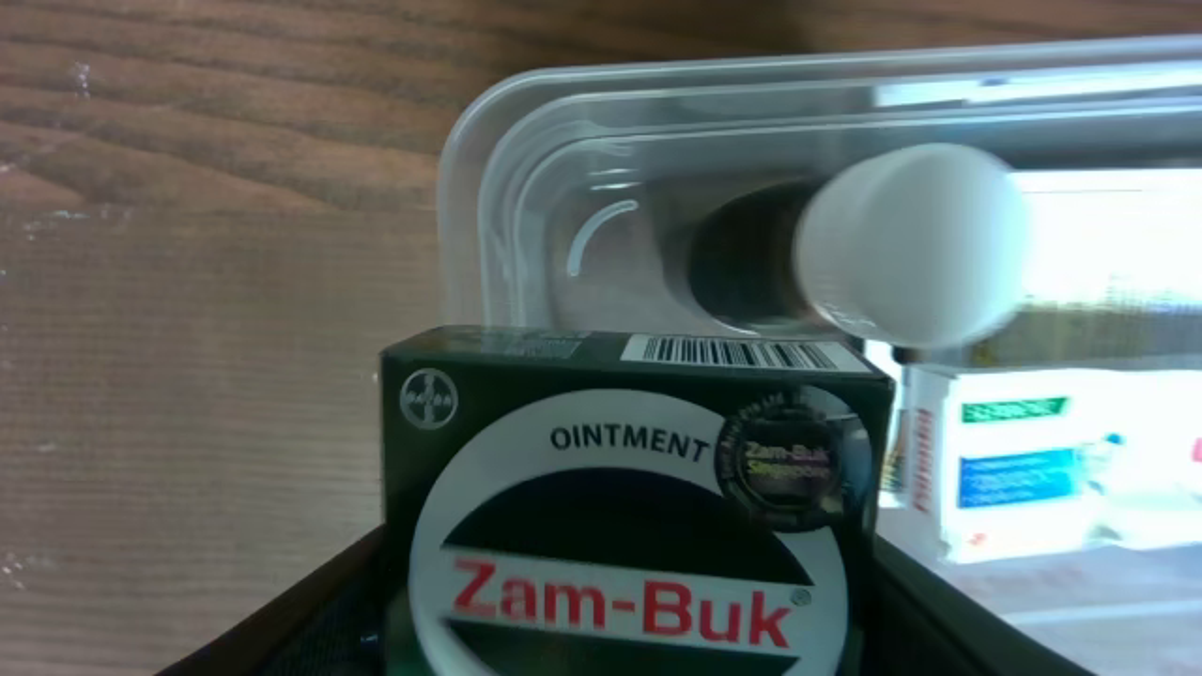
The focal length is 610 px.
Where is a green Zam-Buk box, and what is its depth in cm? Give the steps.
Position in the image: (631, 476)
Endpoints: (385, 501), (874, 501)
Size in the image = 874 - 385 = 489 px
Actual size ≈ 5.9 cm
Distance from the camera = focal length · actual size / size in the image = 610 · 5.9 / 489 = 7.4 cm
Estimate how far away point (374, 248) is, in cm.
19.5
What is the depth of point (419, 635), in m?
0.078
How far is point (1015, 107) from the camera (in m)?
0.195
